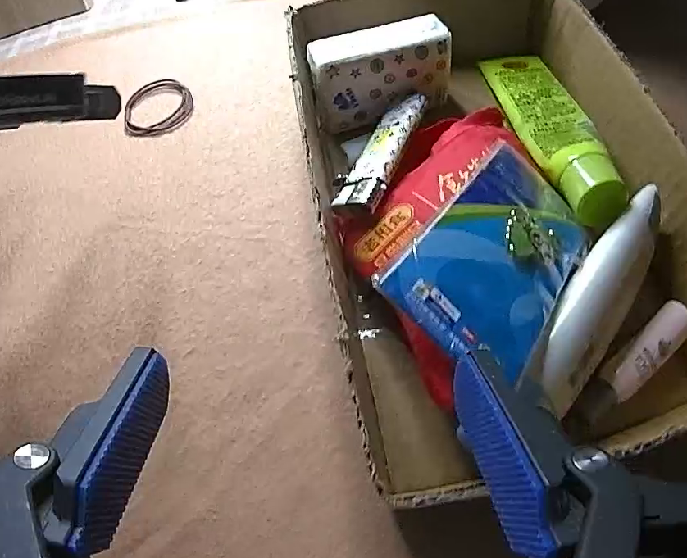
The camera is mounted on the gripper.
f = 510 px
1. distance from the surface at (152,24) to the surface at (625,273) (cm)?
39.9
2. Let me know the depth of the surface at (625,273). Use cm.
18.7
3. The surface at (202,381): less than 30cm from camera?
yes
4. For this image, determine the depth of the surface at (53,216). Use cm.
29.3
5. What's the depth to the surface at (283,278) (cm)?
25.9
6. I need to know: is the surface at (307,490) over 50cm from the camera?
no
